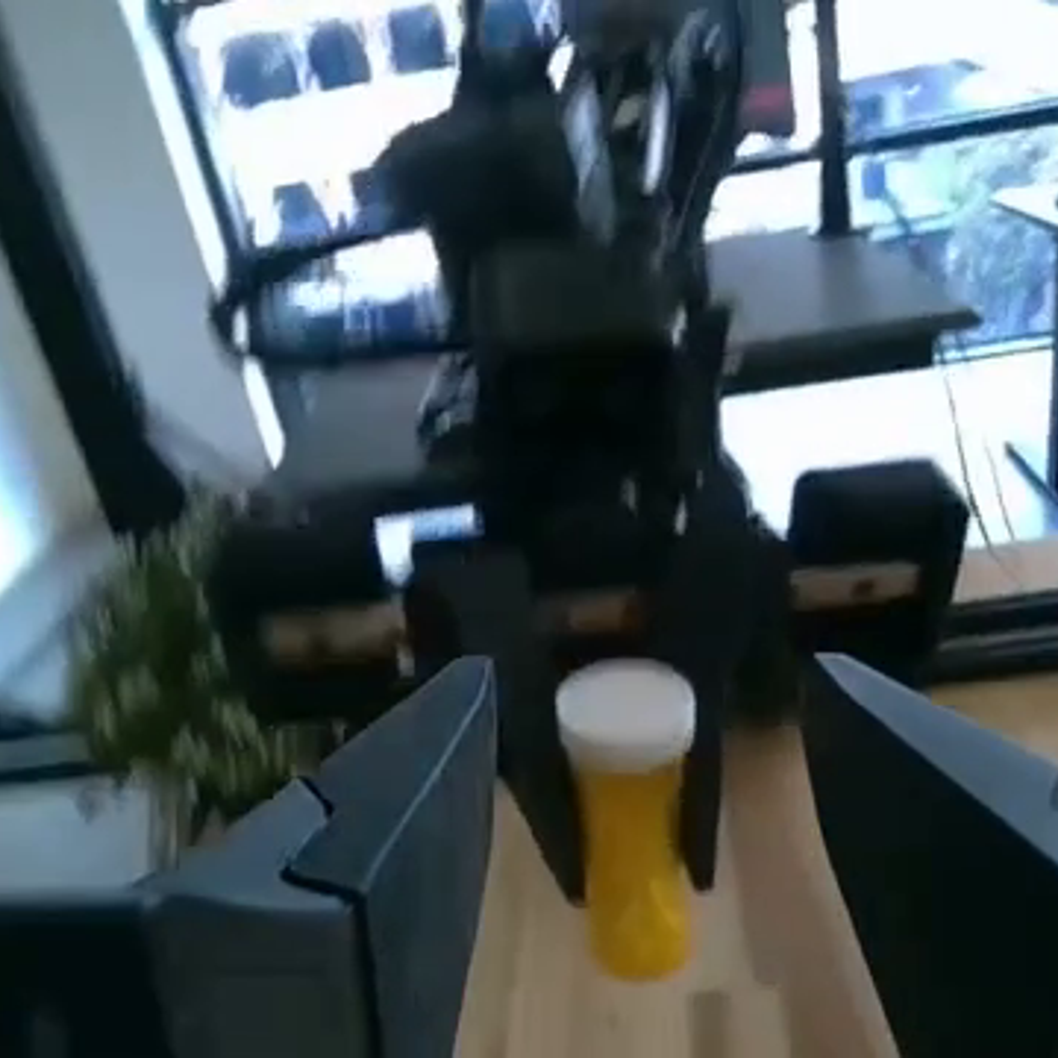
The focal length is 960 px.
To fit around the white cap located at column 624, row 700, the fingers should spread 2.6 cm.
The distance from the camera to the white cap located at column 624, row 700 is 18.6 cm.
